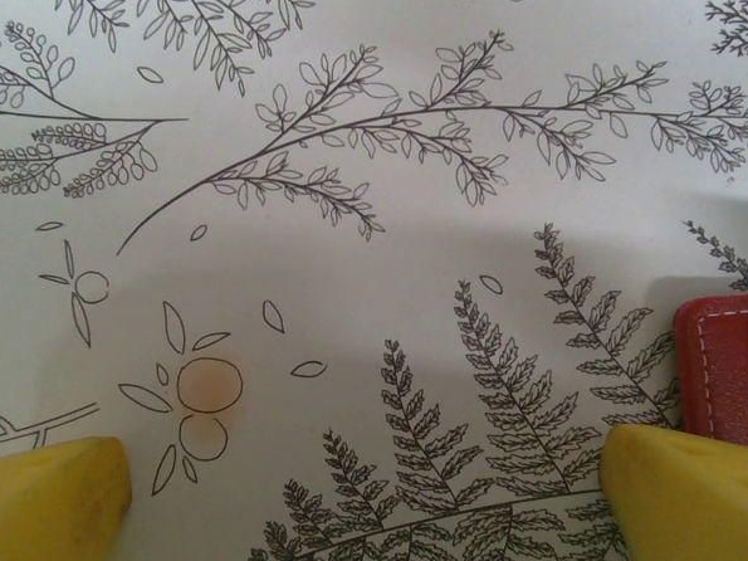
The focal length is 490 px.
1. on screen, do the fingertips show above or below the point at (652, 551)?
Above.
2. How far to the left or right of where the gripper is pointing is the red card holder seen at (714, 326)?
6.1 cm right.
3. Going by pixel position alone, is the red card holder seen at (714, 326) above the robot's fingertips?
Yes.
